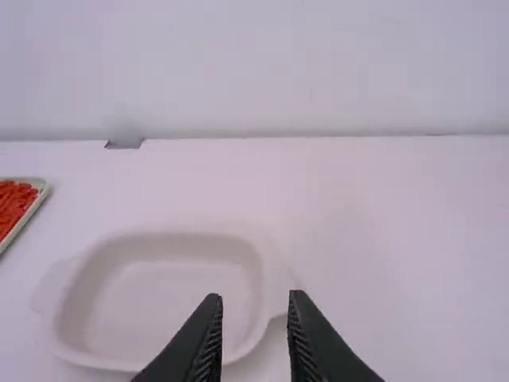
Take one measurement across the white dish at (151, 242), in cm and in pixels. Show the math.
Actual size ≈ 22.5 cm
Opposite edges: (33, 310), (288, 290)
Size in pixels = √((288 − 33)² + (310 − 290)²) = 256 px
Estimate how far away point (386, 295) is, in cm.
31.7
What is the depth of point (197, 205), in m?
0.428
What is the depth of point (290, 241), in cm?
37.6
